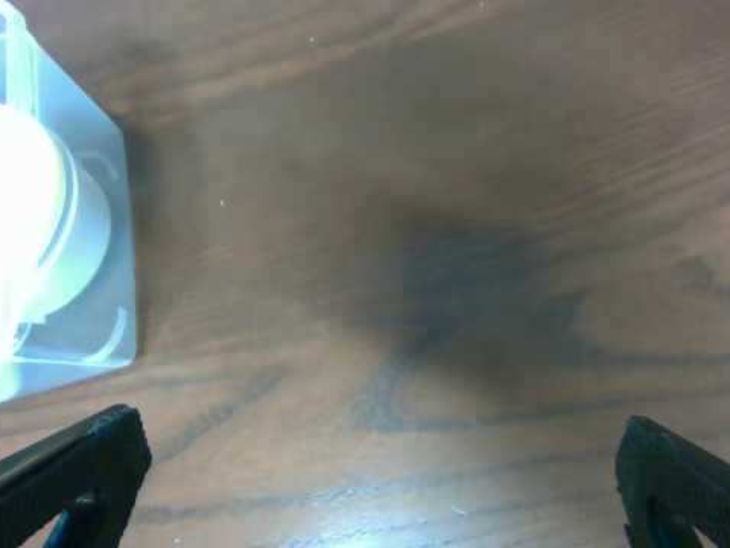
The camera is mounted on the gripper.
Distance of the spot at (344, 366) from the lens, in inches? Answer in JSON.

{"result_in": 10.0}

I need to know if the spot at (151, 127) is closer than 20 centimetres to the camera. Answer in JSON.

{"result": false}

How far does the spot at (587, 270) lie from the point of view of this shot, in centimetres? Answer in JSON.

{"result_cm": 24.4}

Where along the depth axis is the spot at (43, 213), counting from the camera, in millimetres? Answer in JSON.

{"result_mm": 225}

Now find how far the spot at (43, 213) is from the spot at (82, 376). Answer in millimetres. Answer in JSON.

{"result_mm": 97}

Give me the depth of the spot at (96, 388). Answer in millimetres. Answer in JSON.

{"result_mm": 276}

